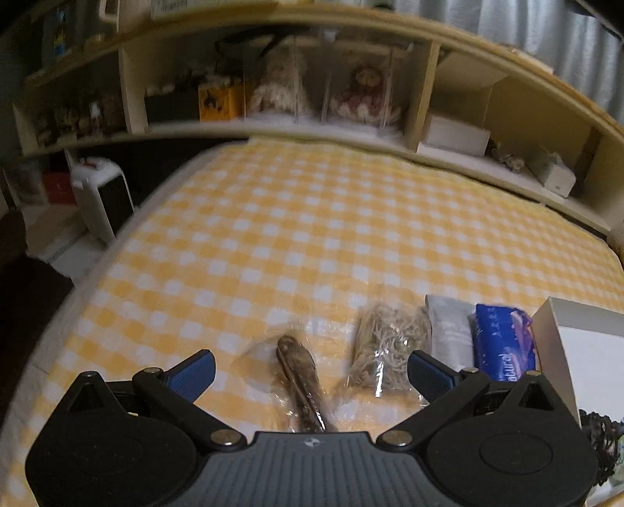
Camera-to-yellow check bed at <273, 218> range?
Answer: Approximately 37.3 cm
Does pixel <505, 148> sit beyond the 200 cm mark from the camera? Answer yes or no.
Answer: No
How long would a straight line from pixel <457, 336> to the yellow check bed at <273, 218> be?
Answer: Approximately 26.4 cm
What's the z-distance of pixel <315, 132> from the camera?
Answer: Approximately 55.6 cm
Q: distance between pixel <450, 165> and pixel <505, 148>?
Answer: Approximately 33.2 cm
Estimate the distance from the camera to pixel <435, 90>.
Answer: Approximately 55.5 cm
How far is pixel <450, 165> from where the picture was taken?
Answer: Approximately 52.8 cm
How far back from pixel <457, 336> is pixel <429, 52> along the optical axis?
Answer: Approximately 10.8 cm
